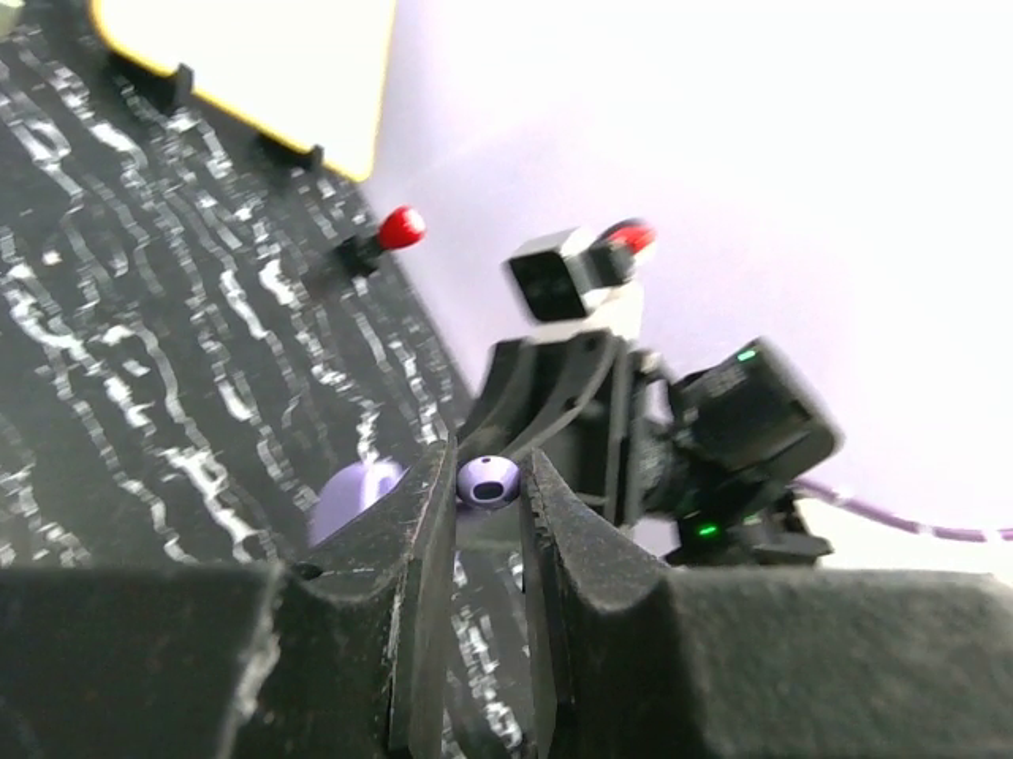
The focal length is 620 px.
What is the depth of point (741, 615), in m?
0.032
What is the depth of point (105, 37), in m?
0.388
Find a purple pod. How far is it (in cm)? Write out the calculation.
Position in the image: (356, 486)
Edge pixels: (310, 521), (390, 462)
Apparent size = √((390 - 310)² + (521 - 462)²) = 99 px
Actual size ≈ 3.6 cm
Depth = focal length · actual size / apparent size = 620 · 3.6 / 99 = 22.5 cm
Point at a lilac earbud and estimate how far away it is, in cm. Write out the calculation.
Position in the image: (491, 478)
Edge pixels: (489, 457), (489, 509)
Apparent size = 509 - 457 = 52 px
Actual size ≈ 1.2 cm
Depth = focal length · actual size / apparent size = 620 · 1.2 / 52 = 14.3 cm
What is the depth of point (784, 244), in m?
0.627
